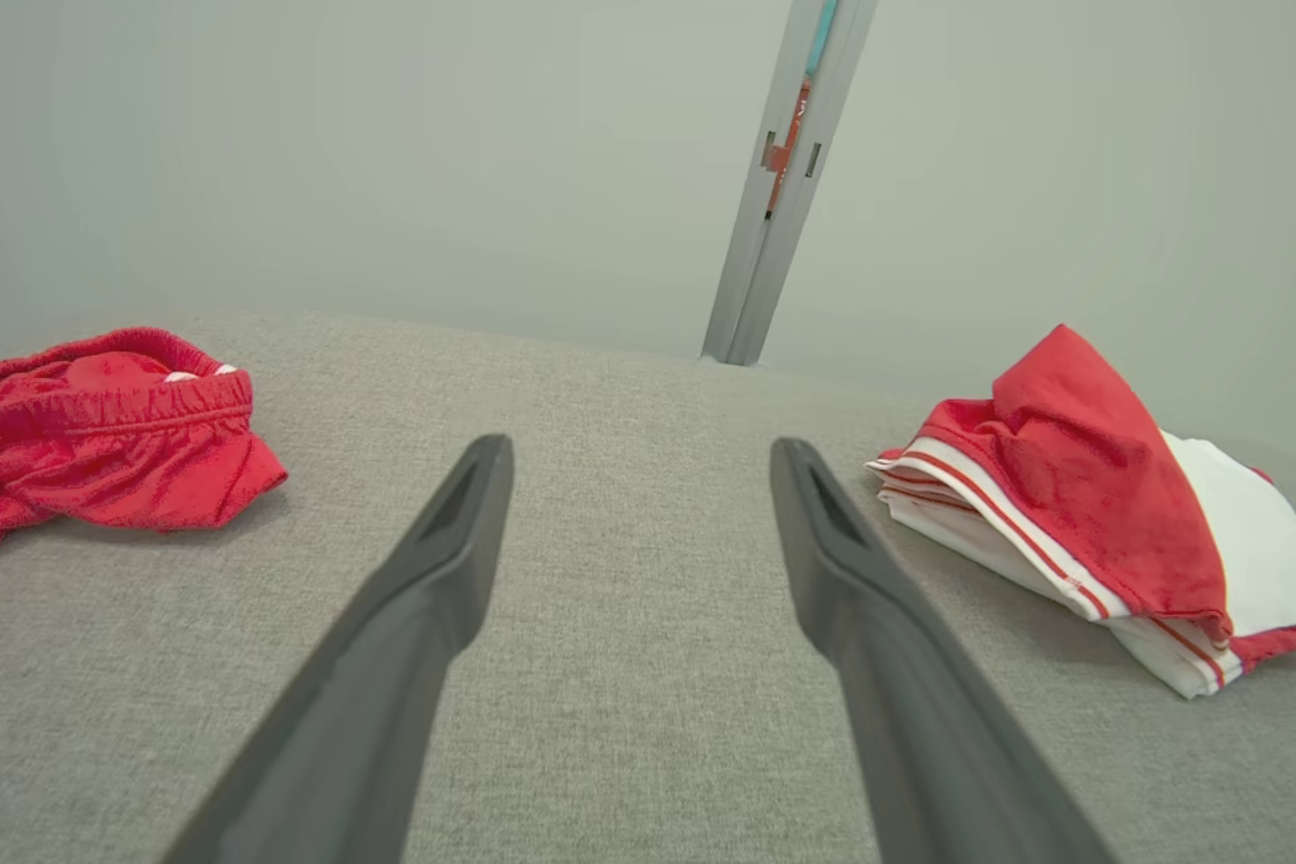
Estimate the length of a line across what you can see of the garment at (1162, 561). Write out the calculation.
Physical size ≈ 17.0 cm
Endpoints: (951, 400), (1282, 653)
Size in the image = √((1282 - 951)² + (653 - 400)²) = 417 px
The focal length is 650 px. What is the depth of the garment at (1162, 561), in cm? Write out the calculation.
Distance = focal length × physical size / size in the image = 650 × 17.0 / 417 = 26.5 cm
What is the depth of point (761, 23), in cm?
61.3
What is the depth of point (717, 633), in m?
0.25
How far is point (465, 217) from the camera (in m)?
0.69
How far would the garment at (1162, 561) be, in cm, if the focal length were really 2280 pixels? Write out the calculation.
Distance = focal length × physical size / size in the image = 2280 × 17.0 / 417 = 92.9 cm
